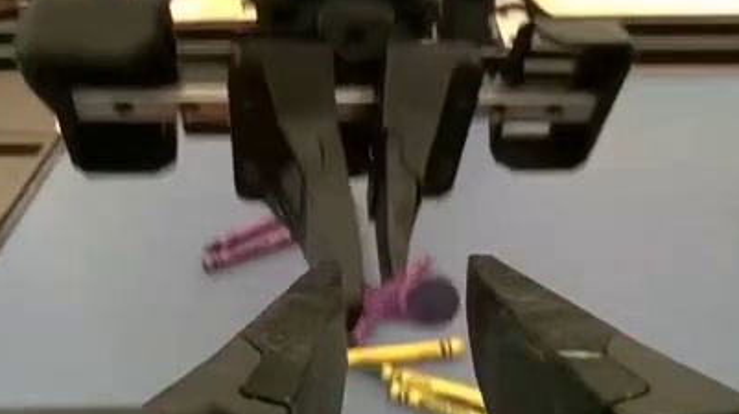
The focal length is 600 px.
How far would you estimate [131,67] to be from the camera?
6.47 inches

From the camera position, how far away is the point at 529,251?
413 mm

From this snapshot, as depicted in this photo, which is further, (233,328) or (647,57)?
(647,57)

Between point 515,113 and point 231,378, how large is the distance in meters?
0.161

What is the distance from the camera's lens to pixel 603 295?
1.260 ft

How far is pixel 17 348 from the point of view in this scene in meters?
0.361

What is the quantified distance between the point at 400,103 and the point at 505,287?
3.54 inches

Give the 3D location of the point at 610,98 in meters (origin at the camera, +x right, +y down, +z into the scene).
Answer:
(0.080, -0.036, 0.201)

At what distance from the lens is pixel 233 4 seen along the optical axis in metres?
0.677

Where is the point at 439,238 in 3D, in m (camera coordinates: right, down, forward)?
(0.048, 0.022, 0.423)

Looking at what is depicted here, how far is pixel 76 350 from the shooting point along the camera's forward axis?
0.359 m

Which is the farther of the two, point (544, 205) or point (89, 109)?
point (544, 205)

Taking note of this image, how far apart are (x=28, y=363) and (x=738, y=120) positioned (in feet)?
1.875

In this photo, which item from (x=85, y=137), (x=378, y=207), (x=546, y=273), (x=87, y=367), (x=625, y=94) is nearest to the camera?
(x=378, y=207)

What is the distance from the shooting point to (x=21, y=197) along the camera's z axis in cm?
46.3

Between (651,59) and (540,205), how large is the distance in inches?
9.83

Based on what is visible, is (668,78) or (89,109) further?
(668,78)

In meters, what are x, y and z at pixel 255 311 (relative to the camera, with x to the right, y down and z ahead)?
(-0.073, 0.066, 0.379)

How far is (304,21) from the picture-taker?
0.186 m

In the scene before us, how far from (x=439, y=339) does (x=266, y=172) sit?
0.704 feet

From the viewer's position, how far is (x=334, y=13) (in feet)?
0.604

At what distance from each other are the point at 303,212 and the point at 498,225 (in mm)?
286

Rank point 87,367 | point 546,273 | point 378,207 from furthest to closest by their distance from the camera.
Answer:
point 546,273 → point 87,367 → point 378,207
